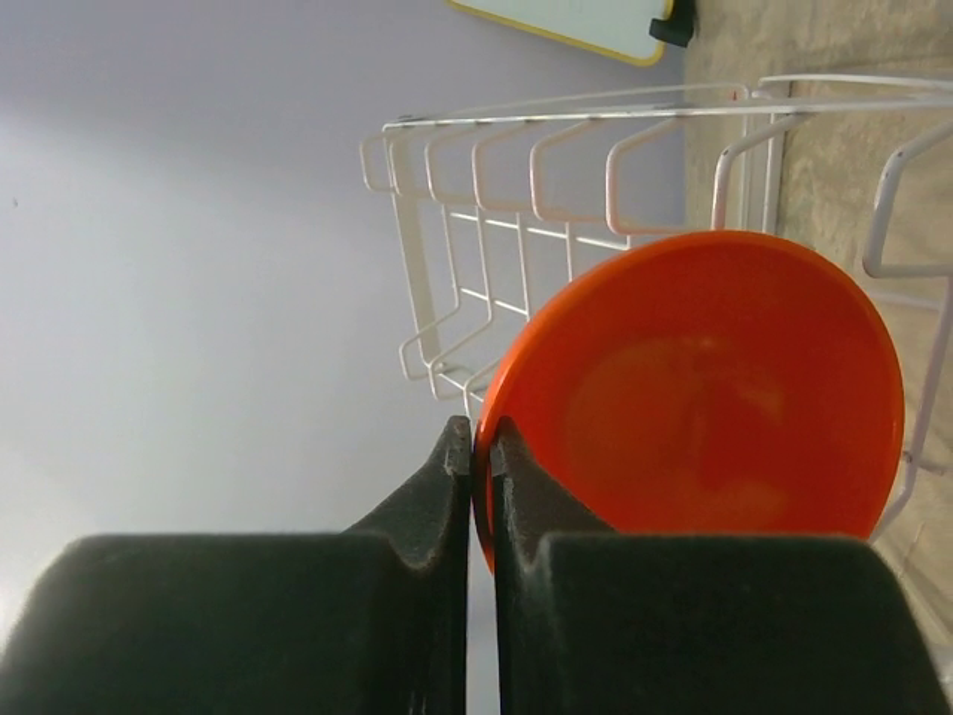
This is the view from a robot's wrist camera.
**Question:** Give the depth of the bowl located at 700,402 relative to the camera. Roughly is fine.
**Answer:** Approximately 17 cm

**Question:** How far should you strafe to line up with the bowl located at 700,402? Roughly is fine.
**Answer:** Right 6 cm

